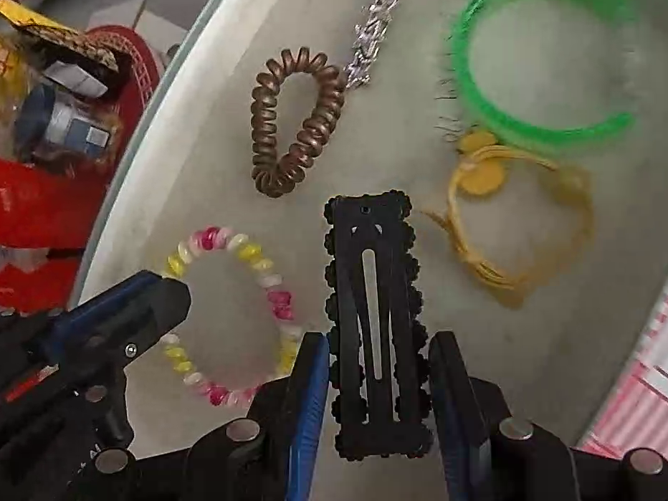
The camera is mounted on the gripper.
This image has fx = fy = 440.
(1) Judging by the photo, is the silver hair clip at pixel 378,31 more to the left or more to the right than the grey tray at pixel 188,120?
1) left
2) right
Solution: 2
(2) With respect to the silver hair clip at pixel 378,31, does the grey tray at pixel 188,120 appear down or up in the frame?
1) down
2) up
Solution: 1
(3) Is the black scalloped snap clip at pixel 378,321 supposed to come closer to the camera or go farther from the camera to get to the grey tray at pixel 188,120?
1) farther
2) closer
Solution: 1
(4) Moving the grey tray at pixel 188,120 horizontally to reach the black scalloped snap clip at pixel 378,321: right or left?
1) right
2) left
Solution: 1
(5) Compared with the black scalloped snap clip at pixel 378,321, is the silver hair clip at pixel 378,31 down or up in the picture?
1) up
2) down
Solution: 1
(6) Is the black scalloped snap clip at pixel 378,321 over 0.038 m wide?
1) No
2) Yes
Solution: 1
